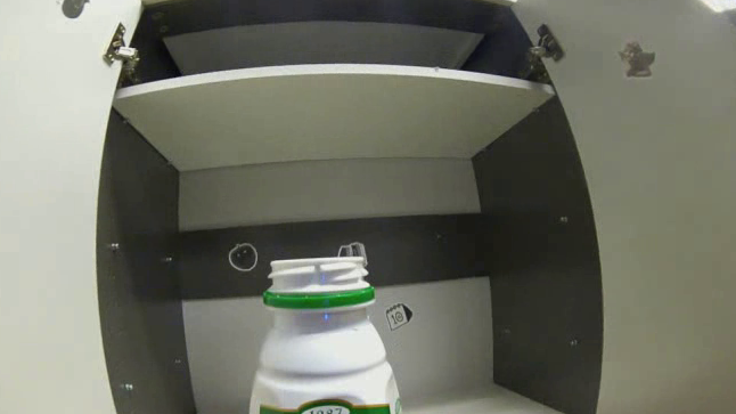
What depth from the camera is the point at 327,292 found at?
117 mm

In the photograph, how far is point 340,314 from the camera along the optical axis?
11.9 cm

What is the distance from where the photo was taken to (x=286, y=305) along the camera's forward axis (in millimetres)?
115

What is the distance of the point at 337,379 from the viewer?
0.361 feet

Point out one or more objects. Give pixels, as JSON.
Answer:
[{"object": "cabinet", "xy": [329, 123]}]

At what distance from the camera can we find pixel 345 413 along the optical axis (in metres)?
0.105

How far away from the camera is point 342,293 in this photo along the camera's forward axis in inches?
4.67

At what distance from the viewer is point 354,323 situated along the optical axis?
4.80 inches

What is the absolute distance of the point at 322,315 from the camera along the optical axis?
0.117 metres
